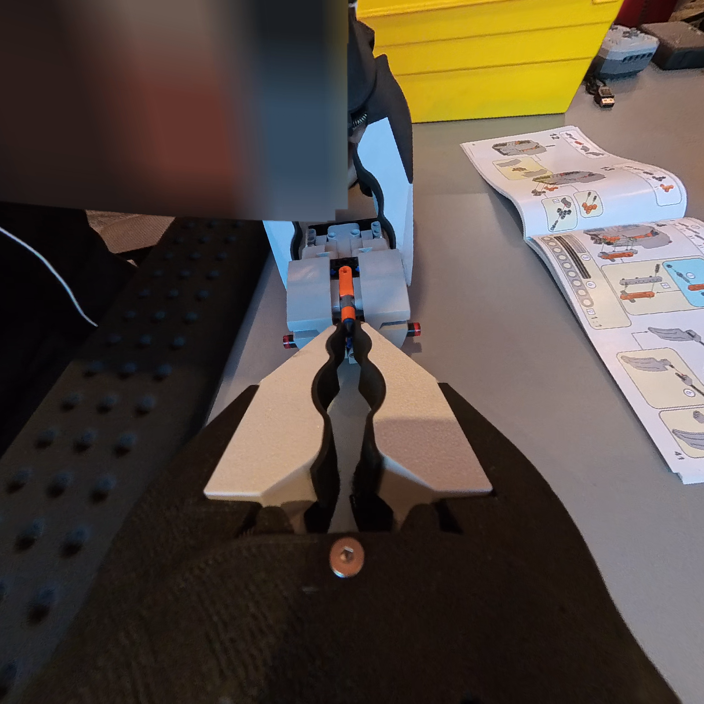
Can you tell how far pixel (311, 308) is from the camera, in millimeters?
156 mm
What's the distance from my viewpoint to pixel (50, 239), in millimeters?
209 mm
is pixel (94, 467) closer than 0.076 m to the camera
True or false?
false
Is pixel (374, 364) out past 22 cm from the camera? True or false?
false
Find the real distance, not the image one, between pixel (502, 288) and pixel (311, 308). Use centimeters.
14.8 cm
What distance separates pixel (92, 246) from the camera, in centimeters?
24.2 cm
